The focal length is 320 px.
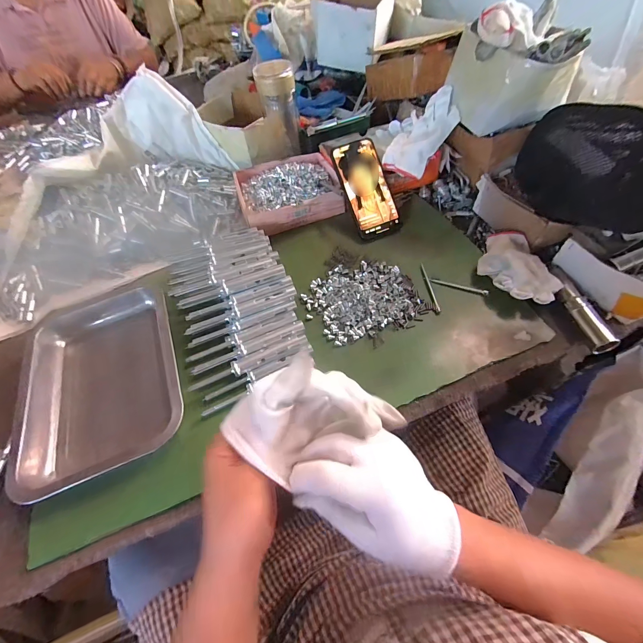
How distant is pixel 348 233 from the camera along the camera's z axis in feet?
1.764

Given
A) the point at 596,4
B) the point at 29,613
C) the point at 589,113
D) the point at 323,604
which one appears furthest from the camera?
the point at 596,4

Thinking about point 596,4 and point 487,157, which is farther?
point 596,4

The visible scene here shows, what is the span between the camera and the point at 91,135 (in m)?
0.752

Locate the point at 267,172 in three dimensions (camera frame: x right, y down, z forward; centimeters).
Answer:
(-9.9, -27.4, 57.9)

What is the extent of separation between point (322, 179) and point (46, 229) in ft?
1.565

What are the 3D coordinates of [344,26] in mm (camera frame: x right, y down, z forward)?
(43, -563, 603)

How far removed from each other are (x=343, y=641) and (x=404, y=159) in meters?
0.599

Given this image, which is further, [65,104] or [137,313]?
[65,104]

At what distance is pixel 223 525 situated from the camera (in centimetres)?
22.6

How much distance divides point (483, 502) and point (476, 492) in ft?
0.044

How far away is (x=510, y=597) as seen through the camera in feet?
0.750

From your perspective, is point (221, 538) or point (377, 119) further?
point (377, 119)

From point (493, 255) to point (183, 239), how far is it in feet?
1.632

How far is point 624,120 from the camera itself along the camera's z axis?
0.371 metres

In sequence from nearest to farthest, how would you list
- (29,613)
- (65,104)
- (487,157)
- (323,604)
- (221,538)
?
(221,538) → (323,604) → (487,157) → (29,613) → (65,104)

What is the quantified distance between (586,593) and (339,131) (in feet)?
2.345

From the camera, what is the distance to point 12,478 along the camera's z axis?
0.333m

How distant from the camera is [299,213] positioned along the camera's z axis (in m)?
0.533

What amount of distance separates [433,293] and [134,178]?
56.4cm

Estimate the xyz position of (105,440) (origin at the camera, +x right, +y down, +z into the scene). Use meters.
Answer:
(-0.260, 0.144, 0.380)

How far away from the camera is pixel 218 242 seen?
48.8 cm

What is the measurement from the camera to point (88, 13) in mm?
992
